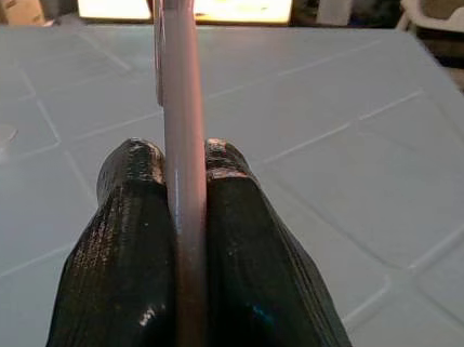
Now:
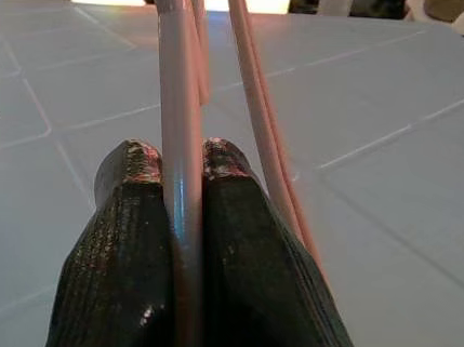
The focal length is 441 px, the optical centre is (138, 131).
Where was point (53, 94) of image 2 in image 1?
[62, 111]
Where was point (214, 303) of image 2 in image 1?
on the gripper
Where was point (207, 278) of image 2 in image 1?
on the gripper
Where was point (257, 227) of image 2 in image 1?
on the gripper
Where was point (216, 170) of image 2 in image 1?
on the gripper
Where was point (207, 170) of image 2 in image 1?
on the gripper
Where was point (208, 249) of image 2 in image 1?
on the gripper
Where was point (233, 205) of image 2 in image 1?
on the gripper
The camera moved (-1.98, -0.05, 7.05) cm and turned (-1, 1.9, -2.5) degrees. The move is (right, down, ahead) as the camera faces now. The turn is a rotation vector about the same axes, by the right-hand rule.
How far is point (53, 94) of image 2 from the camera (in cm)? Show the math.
In image 1: (62, 111)
Lens distortion: small
Corrected for the turn = (62, 111) rotated by (1, -1.9, 2.5) degrees = (48, 99)
Shift in x = 48 - 53 = -5 px, too small to triangulate
Estimated depth: about 39.8 cm
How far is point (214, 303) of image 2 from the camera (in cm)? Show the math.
In image 1: it moves with the camera, so can't triangulate
Estimated depth: about 6.2 cm
